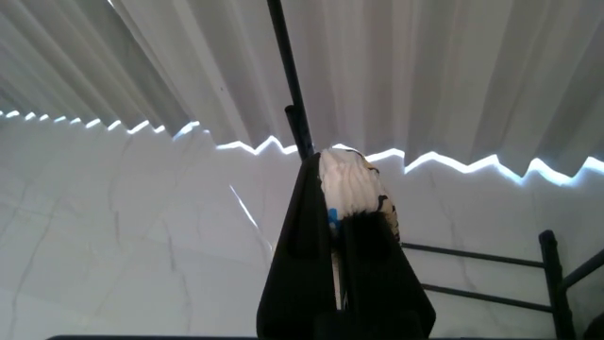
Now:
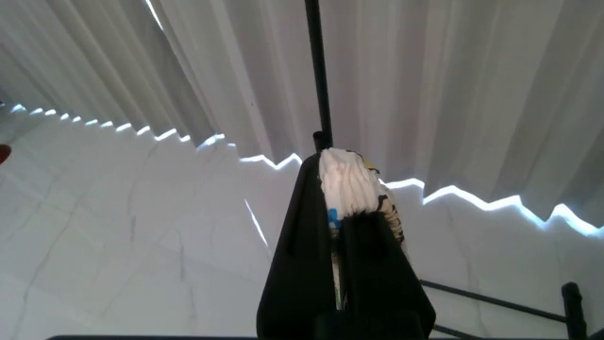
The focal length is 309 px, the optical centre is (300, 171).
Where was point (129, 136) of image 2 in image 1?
[100, 131]
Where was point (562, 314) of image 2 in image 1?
[540, 260]
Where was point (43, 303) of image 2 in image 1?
[34, 309]
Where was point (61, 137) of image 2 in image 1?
[29, 139]
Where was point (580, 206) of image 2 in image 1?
[554, 158]
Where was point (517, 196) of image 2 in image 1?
[494, 156]
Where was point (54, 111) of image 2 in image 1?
[17, 113]
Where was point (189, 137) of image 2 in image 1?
[163, 127]
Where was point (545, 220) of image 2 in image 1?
[522, 176]
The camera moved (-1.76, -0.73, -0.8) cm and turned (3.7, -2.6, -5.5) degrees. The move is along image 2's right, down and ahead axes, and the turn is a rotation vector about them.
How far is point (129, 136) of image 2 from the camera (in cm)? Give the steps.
In image 1: (100, 131)
Lens distortion: small
Without the rotation = (100, 131) rotated by (-3.7, 2.6, 5.5) degrees = (124, 134)
Disparity in x = 124 − 129 = -5 px, too small to triangulate
Estimated depth ≈ 200.4 cm
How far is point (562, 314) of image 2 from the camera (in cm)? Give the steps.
In image 1: (540, 260)
Lens distortion: small
Without the rotation = (540, 260) rotated by (-3.7, 2.6, 5.5) degrees = (558, 311)
Disparity in x = 558 − 562 = -4 px, too small to triangulate
Estimated depth ≈ 99.4 cm
